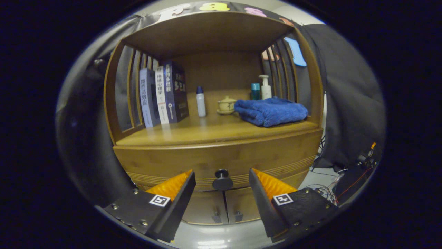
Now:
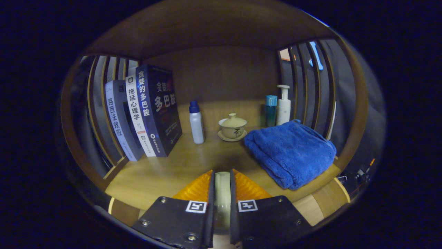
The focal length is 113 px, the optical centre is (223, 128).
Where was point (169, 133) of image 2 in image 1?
[180, 108]
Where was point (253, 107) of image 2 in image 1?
[244, 94]
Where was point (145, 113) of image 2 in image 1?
[168, 89]
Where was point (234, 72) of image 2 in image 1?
[228, 70]
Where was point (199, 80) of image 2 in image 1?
[203, 76]
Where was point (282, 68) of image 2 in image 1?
[264, 66]
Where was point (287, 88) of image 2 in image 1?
[266, 77]
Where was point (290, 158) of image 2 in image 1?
[259, 104]
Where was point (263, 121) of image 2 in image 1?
hidden
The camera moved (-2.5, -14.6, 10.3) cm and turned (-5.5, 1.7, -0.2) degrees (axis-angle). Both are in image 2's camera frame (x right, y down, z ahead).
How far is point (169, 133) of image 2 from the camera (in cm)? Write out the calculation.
In image 1: (180, 108)
Lens distortion: too large to triangulate
Estimated depth ≈ 29.3 cm
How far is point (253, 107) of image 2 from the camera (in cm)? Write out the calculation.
In image 1: (244, 94)
Lens distortion: too large to triangulate
Estimated depth ≈ 39.9 cm
